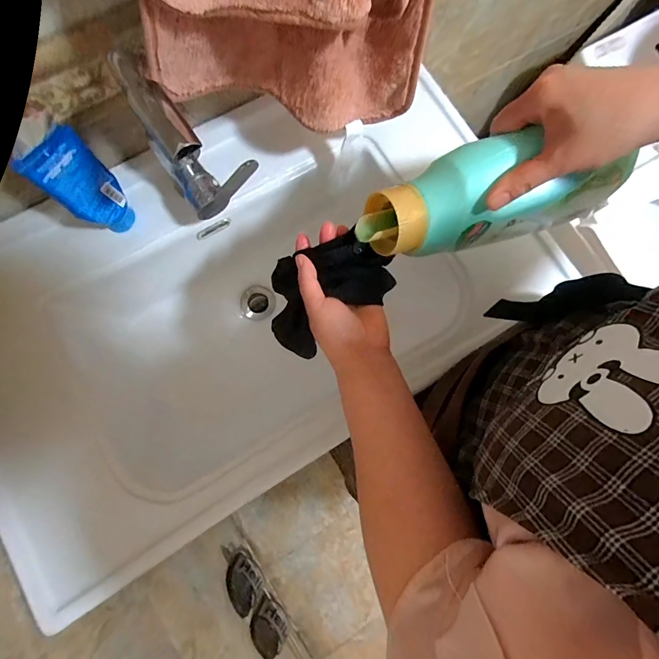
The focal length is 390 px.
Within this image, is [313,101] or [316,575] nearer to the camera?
[313,101]

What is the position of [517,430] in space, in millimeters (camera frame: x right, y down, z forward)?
(109, 59, 225)

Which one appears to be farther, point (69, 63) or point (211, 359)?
point (211, 359)

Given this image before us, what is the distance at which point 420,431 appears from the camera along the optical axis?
32.8cm

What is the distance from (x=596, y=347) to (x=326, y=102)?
376 mm

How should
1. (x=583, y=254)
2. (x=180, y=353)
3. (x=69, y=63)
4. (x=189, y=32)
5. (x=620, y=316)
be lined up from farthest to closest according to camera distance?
1. (x=583, y=254)
2. (x=180, y=353)
3. (x=69, y=63)
4. (x=189, y=32)
5. (x=620, y=316)

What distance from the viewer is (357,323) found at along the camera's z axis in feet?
1.199

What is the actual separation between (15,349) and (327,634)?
46.00 inches

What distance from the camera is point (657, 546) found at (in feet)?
0.466

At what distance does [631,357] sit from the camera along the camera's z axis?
0.667 ft

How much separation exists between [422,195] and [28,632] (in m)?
0.602

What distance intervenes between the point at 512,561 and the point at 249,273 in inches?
24.91

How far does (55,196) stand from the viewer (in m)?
0.429

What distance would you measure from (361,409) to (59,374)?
1.478 feet

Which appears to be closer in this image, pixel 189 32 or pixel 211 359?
pixel 189 32

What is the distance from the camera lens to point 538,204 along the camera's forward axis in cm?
35.9

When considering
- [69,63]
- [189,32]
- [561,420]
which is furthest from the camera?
[69,63]

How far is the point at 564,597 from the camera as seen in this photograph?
0.519ft

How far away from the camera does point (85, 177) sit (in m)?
0.445

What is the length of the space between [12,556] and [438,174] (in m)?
0.617

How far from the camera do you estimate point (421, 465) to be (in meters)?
0.308

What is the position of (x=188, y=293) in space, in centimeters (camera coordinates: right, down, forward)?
(-23.6, -6.0, 65.1)

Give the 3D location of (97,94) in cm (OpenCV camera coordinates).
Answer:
(-25.9, -26.3, 43.6)
